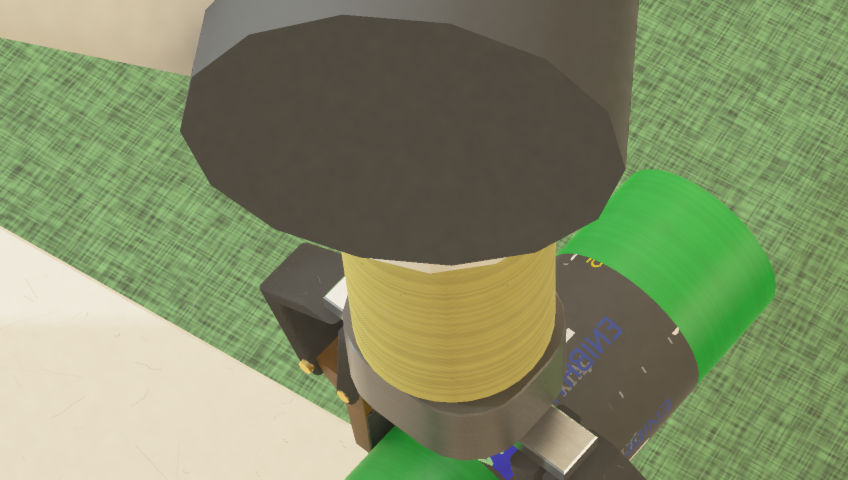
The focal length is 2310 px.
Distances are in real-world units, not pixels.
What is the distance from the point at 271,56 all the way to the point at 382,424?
0.917 ft

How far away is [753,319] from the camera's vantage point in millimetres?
725

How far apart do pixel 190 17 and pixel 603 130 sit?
83mm

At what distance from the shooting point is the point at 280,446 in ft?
2.800

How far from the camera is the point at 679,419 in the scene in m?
1.788

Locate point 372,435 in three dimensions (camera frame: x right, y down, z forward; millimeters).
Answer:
(-15, 59, 691)

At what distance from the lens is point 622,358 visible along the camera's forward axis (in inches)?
27.04

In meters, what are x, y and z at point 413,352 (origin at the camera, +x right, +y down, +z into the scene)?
(-0.003, 0.028, 0.567)

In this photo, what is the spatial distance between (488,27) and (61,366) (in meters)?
0.486

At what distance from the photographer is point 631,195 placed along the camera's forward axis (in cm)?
71.9

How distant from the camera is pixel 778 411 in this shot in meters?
1.792

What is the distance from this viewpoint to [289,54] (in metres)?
0.427

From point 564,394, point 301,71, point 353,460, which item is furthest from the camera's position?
point 353,460

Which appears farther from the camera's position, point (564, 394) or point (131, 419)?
point (131, 419)

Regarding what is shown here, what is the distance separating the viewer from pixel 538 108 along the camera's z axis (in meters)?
0.433

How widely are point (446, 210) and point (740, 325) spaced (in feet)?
0.877

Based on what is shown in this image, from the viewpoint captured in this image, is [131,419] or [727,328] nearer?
[727,328]

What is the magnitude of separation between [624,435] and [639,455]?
1094 millimetres

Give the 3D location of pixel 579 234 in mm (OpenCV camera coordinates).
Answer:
(49, -2, 720)

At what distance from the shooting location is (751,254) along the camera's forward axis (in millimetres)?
710

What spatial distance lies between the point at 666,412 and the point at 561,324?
0.115 metres

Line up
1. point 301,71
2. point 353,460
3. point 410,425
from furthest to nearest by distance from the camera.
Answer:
point 353,460 > point 410,425 > point 301,71
